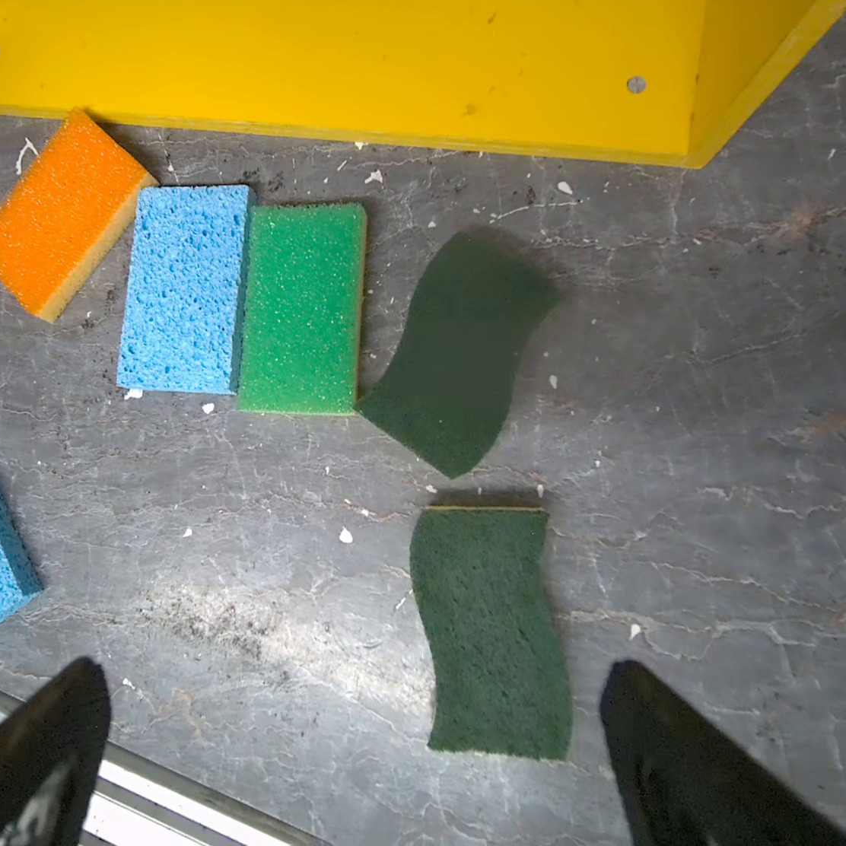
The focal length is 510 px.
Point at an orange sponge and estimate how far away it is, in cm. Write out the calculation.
Pixel: (63, 213)
Opposite edges: (7, 290), (118, 145)
Size in the image = sqrt((118 - 7)^2 + (290 - 145)^2) = 183 px
Real size ≈ 11.3 cm
Depth = focal length * real size / size in the image = 510 * 11.3 / 183 = 31.5 cm
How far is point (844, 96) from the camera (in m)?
0.27
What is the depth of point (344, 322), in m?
0.29
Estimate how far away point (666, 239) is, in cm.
28.1
